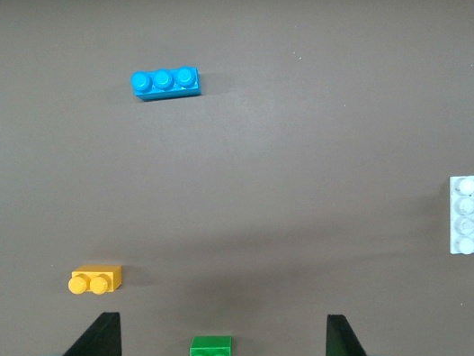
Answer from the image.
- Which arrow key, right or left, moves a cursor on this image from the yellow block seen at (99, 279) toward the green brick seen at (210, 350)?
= right
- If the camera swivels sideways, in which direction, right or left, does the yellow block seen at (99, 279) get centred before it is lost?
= left
